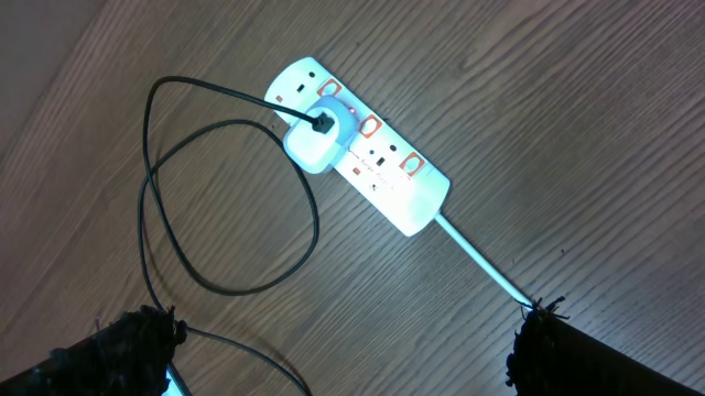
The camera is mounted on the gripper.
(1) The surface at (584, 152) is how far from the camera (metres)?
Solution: Around 0.318 m.
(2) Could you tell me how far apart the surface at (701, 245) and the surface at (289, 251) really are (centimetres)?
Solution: Roughly 37.7 cm in a straight line.
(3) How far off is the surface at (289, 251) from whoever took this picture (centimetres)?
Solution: Roughly 39.4 cm from the viewpoint.
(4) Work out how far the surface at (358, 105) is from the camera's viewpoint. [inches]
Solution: Depth: 13.6 in.
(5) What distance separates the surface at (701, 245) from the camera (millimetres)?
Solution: 301 mm.
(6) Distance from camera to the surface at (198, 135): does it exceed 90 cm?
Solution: no
